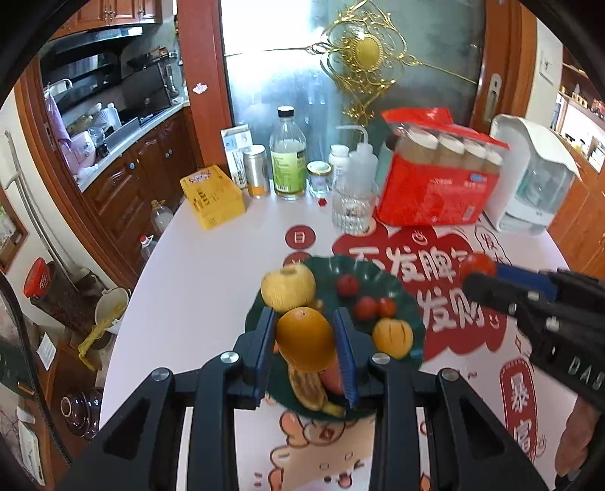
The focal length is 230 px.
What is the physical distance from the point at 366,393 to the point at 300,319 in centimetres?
5.7

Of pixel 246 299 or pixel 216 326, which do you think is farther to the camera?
pixel 246 299

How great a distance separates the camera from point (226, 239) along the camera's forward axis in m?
0.431

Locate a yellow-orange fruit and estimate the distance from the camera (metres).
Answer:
[392, 337], 0.248 metres

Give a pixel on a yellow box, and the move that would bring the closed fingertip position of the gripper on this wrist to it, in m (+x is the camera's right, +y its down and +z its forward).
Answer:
(214, 196), offset (-0.177, -0.156, 0.311)

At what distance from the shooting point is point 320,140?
50.4 cm

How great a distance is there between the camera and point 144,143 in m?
1.117

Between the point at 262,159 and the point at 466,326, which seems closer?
the point at 466,326

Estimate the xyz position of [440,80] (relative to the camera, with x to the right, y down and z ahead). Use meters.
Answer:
(0.327, -0.413, 0.354)

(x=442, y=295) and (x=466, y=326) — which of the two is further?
(x=442, y=295)

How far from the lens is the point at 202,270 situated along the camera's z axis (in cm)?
38.3

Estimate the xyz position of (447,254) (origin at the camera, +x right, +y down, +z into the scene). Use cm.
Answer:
(29.2, -0.3, 39.8)

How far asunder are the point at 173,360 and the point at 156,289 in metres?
0.143

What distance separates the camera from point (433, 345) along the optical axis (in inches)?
11.26

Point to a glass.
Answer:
(352, 212)

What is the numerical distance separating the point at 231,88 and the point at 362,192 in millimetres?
375

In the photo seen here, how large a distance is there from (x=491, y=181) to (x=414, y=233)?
0.220m

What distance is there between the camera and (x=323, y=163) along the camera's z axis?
19.21 inches

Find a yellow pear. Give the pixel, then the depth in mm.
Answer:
(288, 287), 283 mm

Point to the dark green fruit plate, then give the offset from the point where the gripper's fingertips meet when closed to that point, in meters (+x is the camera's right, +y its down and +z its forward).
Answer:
(405, 293), offset (0.155, 0.021, 0.189)

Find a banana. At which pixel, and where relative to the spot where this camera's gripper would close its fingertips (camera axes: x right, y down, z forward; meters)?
(308, 389), offset (0.009, 0.114, 0.098)

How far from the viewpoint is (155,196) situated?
1327 millimetres

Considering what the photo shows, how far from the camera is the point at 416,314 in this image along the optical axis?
296 mm
